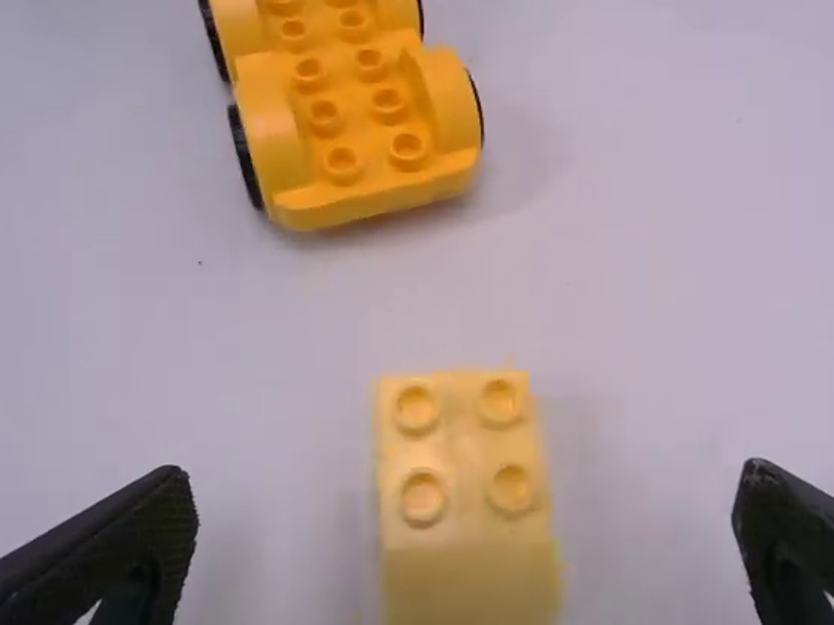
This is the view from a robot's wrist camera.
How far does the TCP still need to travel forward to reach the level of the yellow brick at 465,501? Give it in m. 0.006 m
